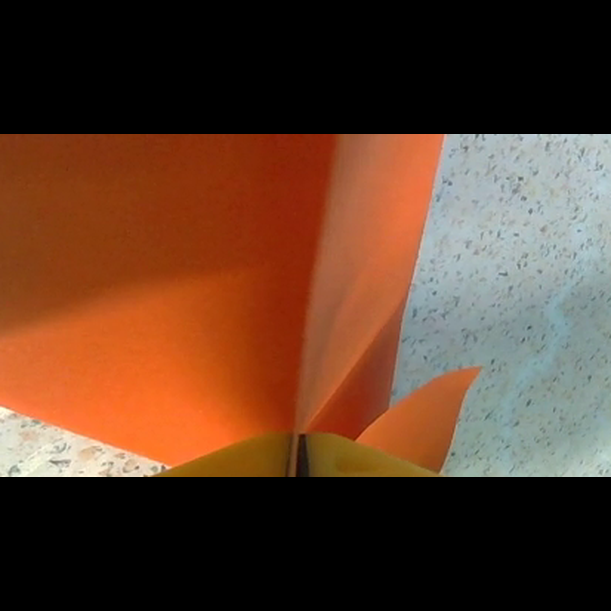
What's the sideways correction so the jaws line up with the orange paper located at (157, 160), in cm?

left: 2.4 cm

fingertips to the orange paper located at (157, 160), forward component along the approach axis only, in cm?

~2.7 cm

